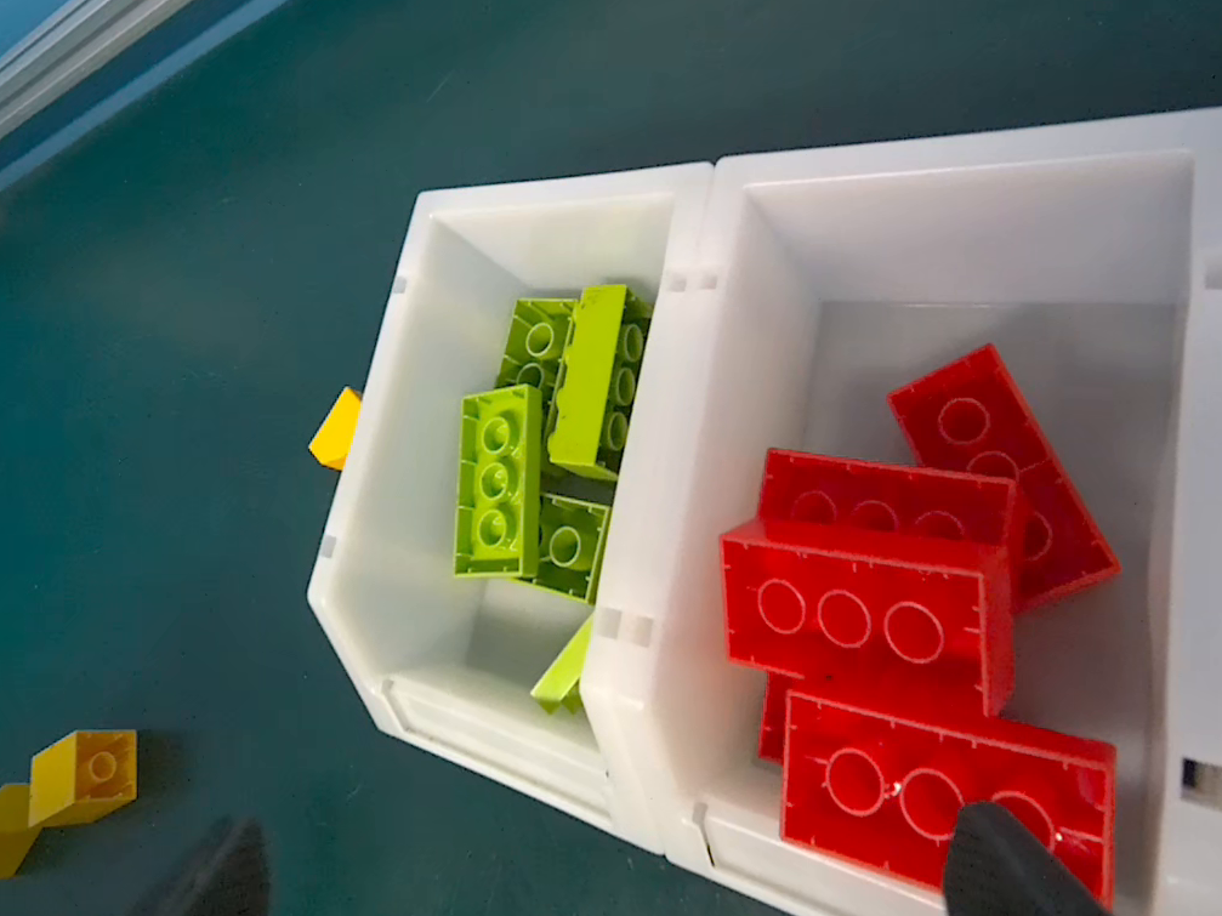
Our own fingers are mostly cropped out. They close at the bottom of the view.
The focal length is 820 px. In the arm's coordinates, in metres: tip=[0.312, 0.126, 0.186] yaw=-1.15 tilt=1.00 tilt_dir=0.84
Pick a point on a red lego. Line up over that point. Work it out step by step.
Red lego: at (888, 768)
Spot straight below the gripper: (833, 812)
Gap right in the image ~ 0.013 m
Gap up in the image ~ 0.009 m
Image right, in the arm's axes = (cos(yaw), sin(yaw)) = (cos(-1.15), sin(-1.15)) = (0.408, -0.913)
Image up, in the arm's axes = (-sin(yaw), cos(yaw)) = (0.913, 0.408)
Move = gap right * image right + gap up * image up = 0.013 * (0.408, -0.913) + 0.009 * (0.913, 0.408) = (0.014, -0.008) m
Target = tip + move = (0.312, 0.126) + (0.014, -0.008) = (0.326, 0.118) m
Distance to move = sqrt(0.014**2 + (-0.008)**2) = 0.016 m
Lined up already (within 0.02 m)? 0.016 < 0.02, so yes
